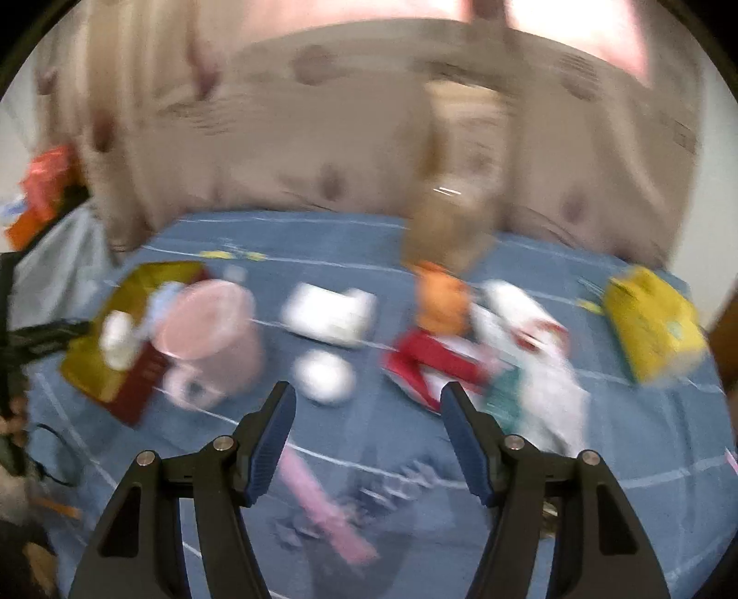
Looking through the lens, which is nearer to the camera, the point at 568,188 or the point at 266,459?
the point at 266,459

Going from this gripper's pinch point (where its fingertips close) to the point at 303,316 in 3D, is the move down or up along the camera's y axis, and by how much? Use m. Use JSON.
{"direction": "up", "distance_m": 0.032}

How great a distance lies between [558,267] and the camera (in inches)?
14.73

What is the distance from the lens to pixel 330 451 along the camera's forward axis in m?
0.21

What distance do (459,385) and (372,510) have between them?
0.457 ft

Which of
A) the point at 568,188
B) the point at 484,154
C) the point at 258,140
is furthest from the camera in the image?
the point at 258,140

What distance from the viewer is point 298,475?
19.1 centimetres

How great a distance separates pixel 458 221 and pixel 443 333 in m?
0.12

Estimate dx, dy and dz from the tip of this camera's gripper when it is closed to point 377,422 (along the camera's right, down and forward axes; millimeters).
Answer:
(7, 57, 98)

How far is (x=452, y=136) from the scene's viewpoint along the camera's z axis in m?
0.23

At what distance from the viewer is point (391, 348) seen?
28.4 centimetres

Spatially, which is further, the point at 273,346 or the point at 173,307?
the point at 273,346

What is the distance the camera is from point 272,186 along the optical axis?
51.0 centimetres

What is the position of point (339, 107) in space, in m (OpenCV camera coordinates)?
(-0.046, -0.335, 0.375)

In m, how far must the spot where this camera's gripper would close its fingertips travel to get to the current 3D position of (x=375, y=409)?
0.12

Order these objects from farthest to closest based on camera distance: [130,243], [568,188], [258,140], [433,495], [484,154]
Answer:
[130,243]
[258,140]
[568,188]
[484,154]
[433,495]

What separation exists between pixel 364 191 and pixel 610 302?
445mm

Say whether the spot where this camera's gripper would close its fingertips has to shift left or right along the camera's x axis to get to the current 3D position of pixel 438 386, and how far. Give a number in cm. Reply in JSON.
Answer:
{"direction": "right", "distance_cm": 5.5}

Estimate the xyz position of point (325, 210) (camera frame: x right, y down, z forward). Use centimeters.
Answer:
(-8.2, -19.9, 52.6)

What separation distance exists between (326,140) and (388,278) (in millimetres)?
281

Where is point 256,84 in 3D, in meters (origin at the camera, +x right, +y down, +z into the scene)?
(-0.198, -0.405, 0.353)

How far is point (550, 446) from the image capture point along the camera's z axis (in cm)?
17.8

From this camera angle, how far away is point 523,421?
0.18m

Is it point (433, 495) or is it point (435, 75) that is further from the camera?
point (435, 75)

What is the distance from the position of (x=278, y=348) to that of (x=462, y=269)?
249 mm

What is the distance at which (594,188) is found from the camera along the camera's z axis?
1.095ft

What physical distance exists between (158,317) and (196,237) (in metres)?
0.30
